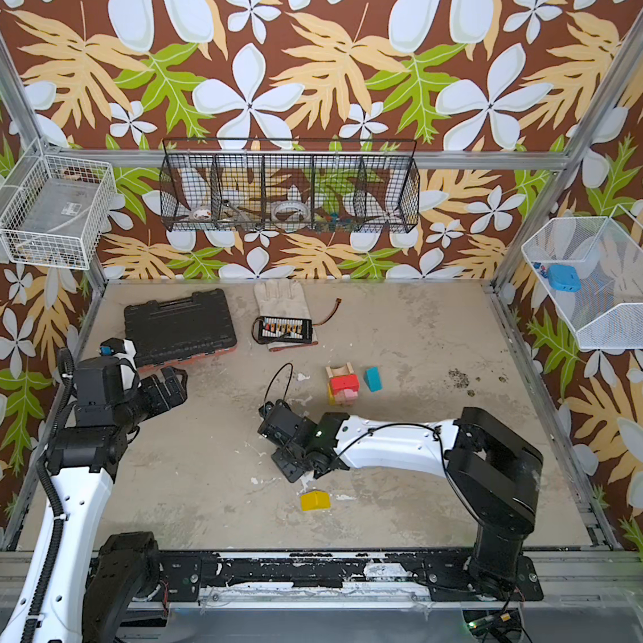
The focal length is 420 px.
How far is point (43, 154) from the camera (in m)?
0.904
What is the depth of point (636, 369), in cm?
77.8
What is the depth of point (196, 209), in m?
0.991
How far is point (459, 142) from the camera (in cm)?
93.1
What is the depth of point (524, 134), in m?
0.922
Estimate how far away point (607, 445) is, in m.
0.853
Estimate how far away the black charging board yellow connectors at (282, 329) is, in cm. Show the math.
Actual size ≈ 15.7 cm
Endpoints: (252, 329), (312, 329)
Size in the image = 312 − 252 = 60 px
Distance from the camera = focal length × actual size ÷ size in the image = 420 × 15.7 ÷ 60 = 109.9 cm
